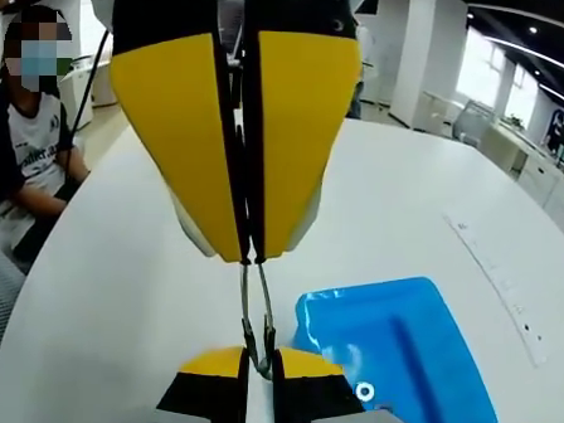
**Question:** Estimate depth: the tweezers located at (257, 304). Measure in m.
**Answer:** Around 0.220 m

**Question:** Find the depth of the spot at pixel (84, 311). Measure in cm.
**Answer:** Around 17.7 cm

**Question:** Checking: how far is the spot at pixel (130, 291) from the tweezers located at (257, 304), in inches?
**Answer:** Around 4.6 in

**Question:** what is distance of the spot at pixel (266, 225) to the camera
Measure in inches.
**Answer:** Around 2.2 in

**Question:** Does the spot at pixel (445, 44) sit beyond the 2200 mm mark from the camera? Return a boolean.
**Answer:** True

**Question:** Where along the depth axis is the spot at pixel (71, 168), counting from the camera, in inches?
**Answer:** Around 26.8 in

